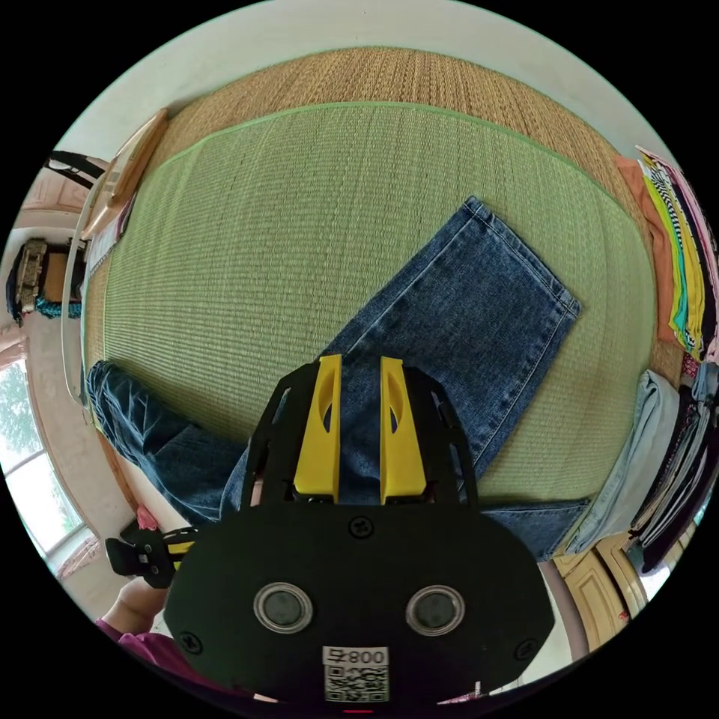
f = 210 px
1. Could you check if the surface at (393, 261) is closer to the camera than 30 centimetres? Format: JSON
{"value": true}
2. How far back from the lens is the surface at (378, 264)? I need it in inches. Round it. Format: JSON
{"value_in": 8}
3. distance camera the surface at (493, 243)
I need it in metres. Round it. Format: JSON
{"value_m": 0.18}
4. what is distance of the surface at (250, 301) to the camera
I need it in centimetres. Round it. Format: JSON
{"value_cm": 23}
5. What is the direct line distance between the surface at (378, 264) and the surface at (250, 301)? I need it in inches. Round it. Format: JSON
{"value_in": 6}
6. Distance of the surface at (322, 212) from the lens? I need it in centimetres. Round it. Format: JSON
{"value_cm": 20}
